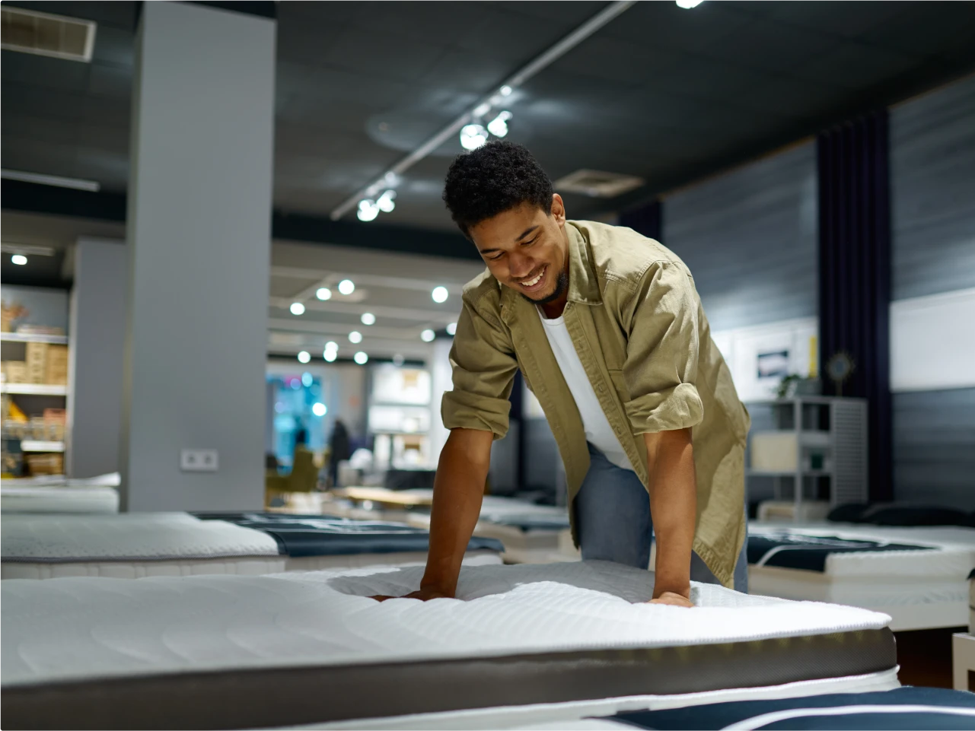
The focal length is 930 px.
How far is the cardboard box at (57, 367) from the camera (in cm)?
939.8
